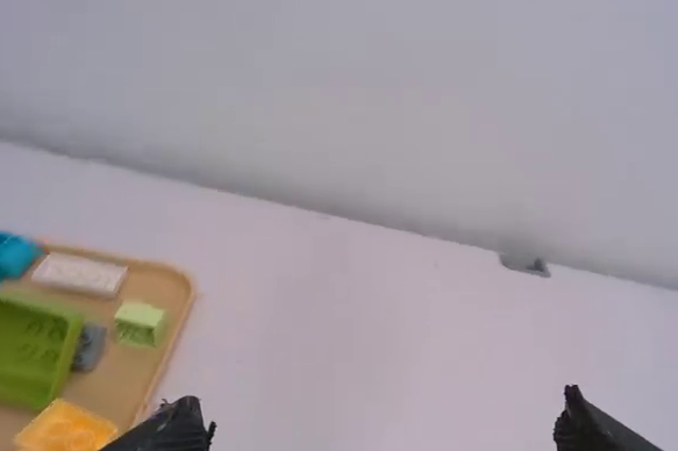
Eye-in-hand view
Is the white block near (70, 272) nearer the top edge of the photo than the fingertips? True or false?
True.
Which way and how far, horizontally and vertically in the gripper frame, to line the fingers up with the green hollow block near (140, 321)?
You'd move 18.0 centimetres left and 12.1 centimetres down.
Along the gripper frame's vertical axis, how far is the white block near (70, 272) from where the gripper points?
Shift 10.6 centimetres down.
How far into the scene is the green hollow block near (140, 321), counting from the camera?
It's 34.2 centimetres away.
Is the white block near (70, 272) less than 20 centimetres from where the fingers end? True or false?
false
